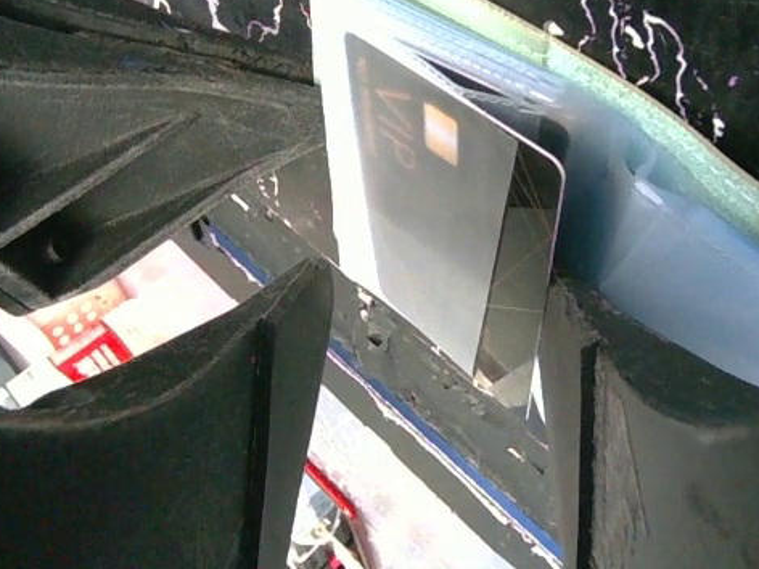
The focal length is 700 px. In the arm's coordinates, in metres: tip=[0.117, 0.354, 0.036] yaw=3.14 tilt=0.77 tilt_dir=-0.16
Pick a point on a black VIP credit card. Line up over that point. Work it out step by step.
Black VIP credit card: at (462, 179)
Where the gripper would land: (454, 252)
Error right in the picture ≈ 0.001 m
Error up in the picture ≈ 0.022 m
Picture right, in the arm's axes = (cos(yaw), sin(yaw)) = (cos(3.14), sin(3.14)) = (-1.000, 0.002)
Picture up, in the arm's axes = (-sin(yaw), cos(yaw)) = (-0.002, -1.000)
Move = error right × picture right + error up × picture up = 0.001 × (-1.000, 0.002) + 0.022 × (-0.002, -1.000) = (-0.001, -0.022) m
Target = tip + move = (0.117, 0.354) + (-0.001, -0.022) = (0.116, 0.332) m
Distance to move = √((-0.001)² + (-0.022)²) = 0.022 m
Lined up to begin with (within 0.02 m)? 0.022 ≥ 0.02, so no
